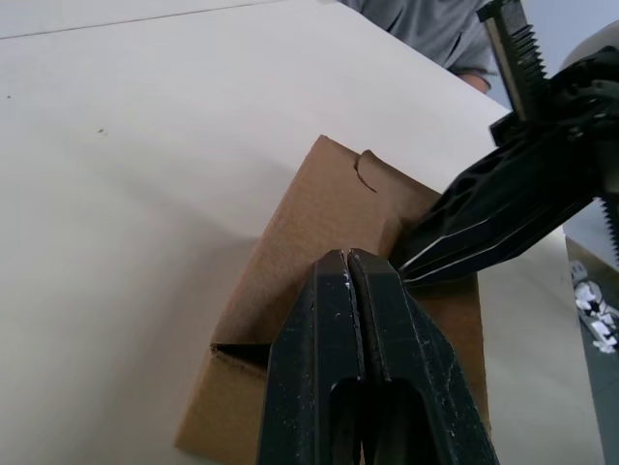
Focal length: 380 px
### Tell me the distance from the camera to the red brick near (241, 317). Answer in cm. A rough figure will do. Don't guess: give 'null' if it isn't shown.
null

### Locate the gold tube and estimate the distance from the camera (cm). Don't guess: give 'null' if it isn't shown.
null

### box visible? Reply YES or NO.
YES

